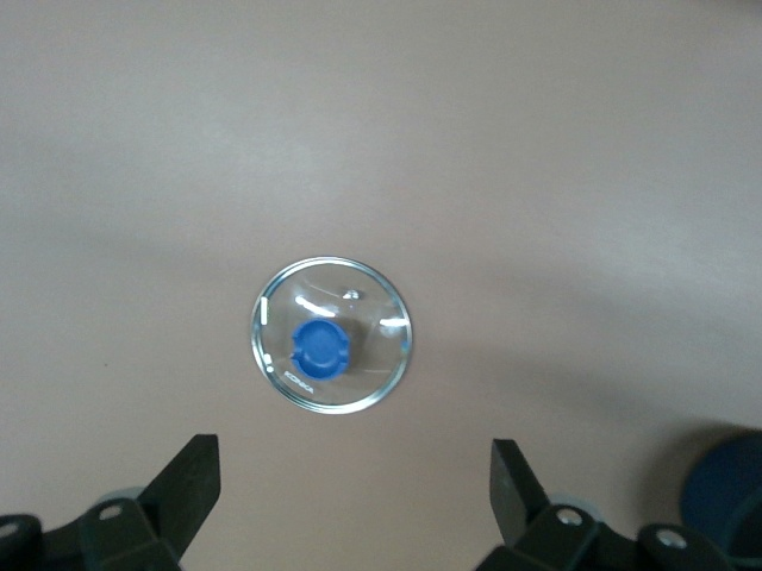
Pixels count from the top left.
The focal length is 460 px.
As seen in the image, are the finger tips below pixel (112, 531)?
No.

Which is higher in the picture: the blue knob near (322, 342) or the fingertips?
The blue knob near (322, 342) is higher in the picture.

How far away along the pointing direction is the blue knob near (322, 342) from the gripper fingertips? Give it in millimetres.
The blue knob near (322, 342) is 286 millimetres ahead.

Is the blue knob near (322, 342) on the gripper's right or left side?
Left for the blue knob near (322, 342).

